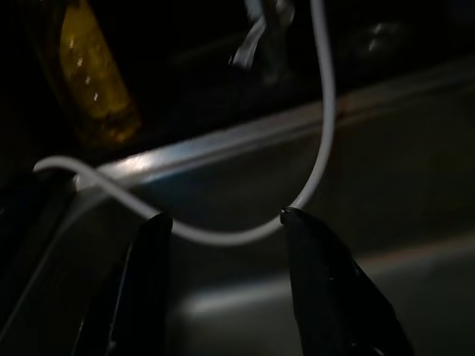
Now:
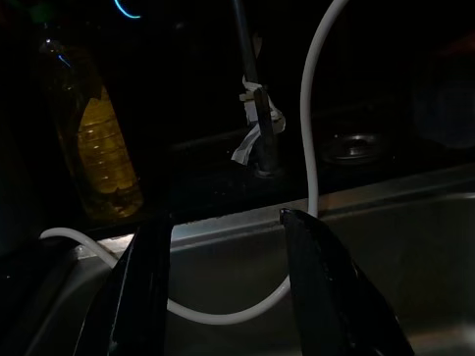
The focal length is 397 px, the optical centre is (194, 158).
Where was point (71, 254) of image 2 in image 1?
[68, 185]
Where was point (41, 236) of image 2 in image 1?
[35, 169]
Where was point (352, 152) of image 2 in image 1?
[372, 45]
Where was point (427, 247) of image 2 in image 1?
[459, 145]
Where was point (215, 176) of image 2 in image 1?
[217, 89]
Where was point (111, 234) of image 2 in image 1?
[110, 159]
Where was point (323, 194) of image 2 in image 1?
[340, 95]
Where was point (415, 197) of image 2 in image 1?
[447, 88]
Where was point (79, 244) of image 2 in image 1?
[75, 174]
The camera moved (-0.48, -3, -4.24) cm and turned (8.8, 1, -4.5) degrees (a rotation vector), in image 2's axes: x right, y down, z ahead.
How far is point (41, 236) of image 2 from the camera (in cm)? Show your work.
Match in image 1: (35, 169)
Lens distortion: small
Corrected for the turn = (35, 169) rotated by (-8.8, -1, 4.5) degrees = (22, 218)
Shift in x = 22 − 41 = -19 px
Pixels from centre = 22 − 194 = -172 px
Depth = (focal length × move right − pixels from centre × move ahead) ÷ shift = (397 × (-0.48) − (-172) × (-4.24)) ÷ (-19) = (-190.56 − 729.28) ÷ (-19) = -919.84 ÷ (-19) = 48.4 cm
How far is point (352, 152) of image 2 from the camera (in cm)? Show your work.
Match in image 1: (372, 45)
Lens distortion: small
Corrected for the turn = (372, 45) rotated by (-8.8, -1, 4.5) degrees = (365, 123)
Shift in y = 123 − 152 = -29 px
Pixels from centre = 123 − 158 = -35 px
Depth = (focal length × move down − pixels from centre × move ahead) ÷ shift = (397 × (-3) − (-35) × (-4.24)) ÷ (-29) = (-1191 − 148.4) ÷ (-29) = -1339.4 ÷ (-29) = 46.2 cm
